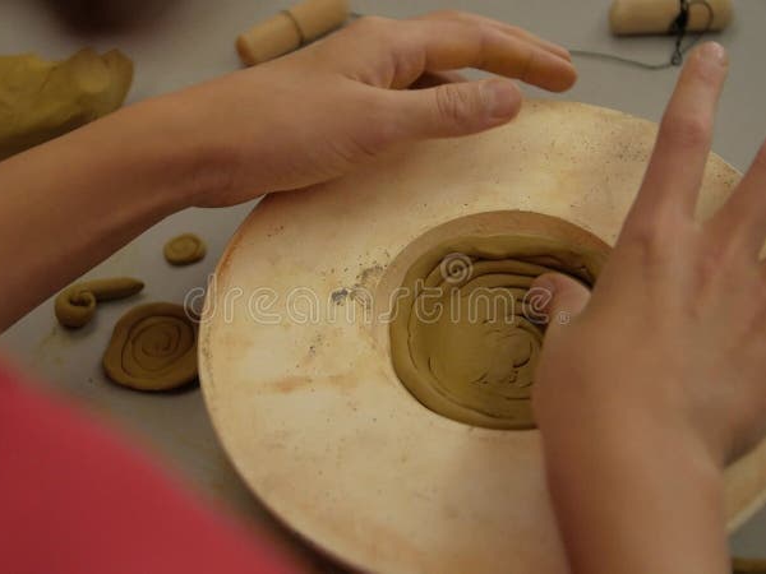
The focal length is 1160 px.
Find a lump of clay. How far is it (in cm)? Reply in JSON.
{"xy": [478, 324], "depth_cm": 43.2}
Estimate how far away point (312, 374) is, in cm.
40.6
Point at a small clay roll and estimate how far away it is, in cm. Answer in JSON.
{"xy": [152, 348], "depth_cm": 48.9}
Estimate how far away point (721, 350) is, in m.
0.34
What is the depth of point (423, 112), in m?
0.42
